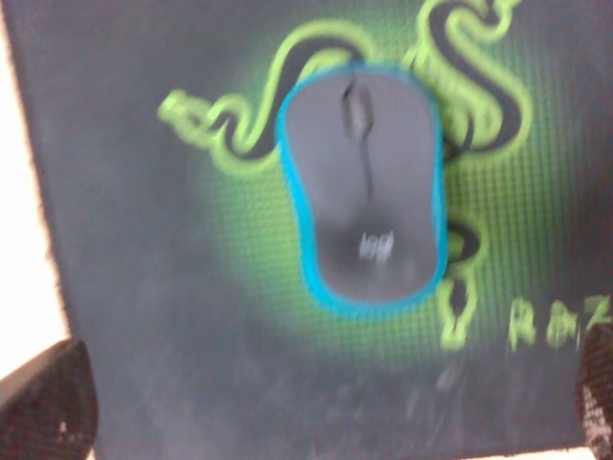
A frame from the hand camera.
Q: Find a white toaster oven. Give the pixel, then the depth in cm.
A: There isn't a white toaster oven in this view.
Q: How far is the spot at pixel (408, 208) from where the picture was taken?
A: About 21.4 centimetres.
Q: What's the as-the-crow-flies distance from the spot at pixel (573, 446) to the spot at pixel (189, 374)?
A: About 16.8 centimetres.
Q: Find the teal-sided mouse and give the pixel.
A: (365, 187)
